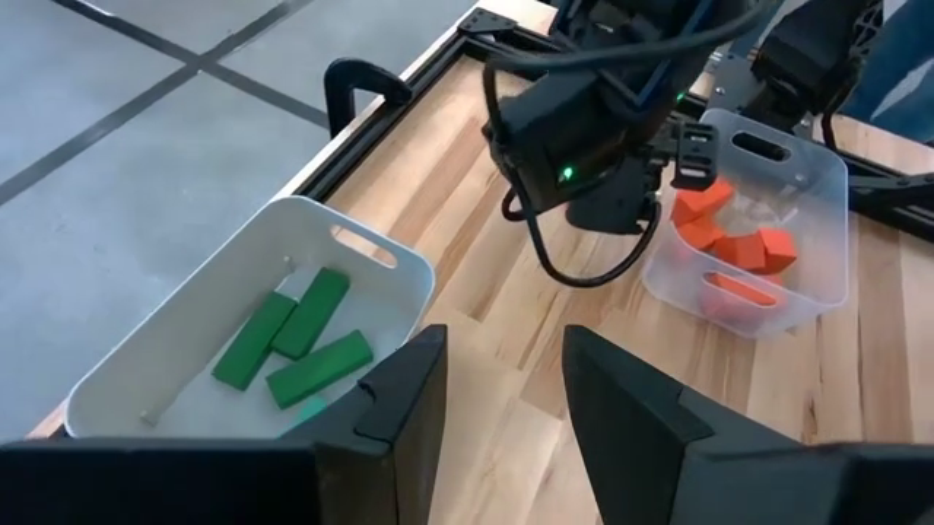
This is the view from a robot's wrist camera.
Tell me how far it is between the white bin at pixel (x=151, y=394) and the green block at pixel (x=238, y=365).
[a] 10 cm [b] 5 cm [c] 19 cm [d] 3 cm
b
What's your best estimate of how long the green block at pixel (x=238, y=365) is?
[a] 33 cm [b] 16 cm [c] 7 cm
c
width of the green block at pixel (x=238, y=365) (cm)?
3 cm.
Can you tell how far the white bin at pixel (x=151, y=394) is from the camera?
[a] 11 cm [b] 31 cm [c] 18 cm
b
